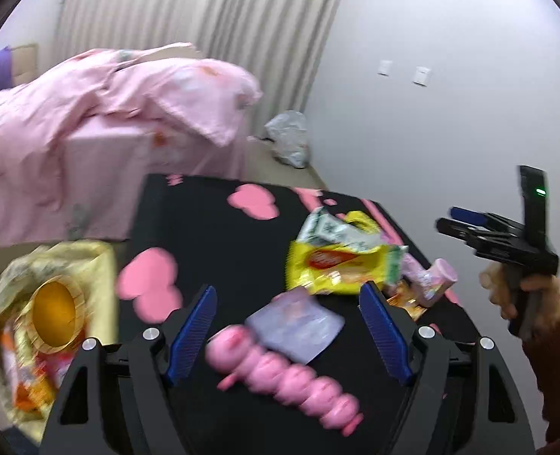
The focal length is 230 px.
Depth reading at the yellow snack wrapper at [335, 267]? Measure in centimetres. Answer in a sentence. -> The yellow snack wrapper at [335, 267] lies at roughly 27.5 centimetres from the camera.
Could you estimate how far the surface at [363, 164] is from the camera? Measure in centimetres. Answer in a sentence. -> In camera coordinates, the surface at [363, 164] has a depth of 120.4 centimetres.
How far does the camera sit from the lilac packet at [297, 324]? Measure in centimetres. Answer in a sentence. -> The depth of the lilac packet at [297, 324] is 22.1 centimetres.
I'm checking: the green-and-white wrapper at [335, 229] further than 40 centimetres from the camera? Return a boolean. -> False
